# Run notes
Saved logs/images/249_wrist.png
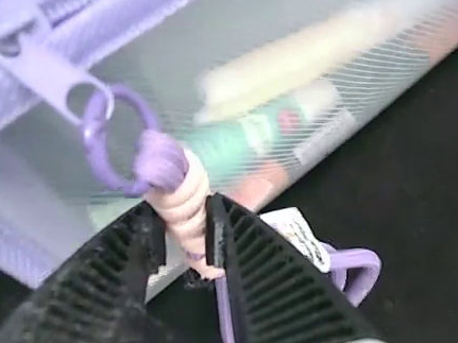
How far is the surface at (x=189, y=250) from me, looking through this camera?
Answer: approx. 14.0 cm
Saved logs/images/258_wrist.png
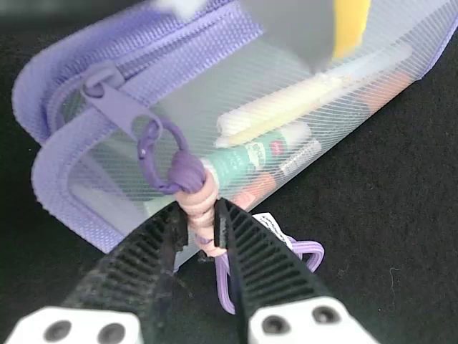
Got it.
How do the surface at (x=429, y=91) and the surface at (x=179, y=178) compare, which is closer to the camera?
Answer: the surface at (x=179, y=178)
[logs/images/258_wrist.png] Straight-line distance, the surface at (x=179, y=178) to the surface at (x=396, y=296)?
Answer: approx. 21.0 cm
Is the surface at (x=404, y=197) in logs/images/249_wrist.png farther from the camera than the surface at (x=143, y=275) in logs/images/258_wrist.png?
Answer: yes
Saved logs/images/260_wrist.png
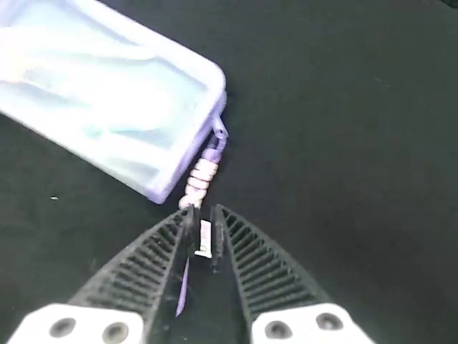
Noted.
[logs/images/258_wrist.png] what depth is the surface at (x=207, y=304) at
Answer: approx. 22.5 cm
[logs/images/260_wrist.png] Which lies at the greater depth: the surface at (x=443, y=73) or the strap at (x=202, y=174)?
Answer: the surface at (x=443, y=73)
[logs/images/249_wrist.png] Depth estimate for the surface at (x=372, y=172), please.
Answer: approx. 22.7 cm
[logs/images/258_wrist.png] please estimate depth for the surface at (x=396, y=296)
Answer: approx. 24.3 cm
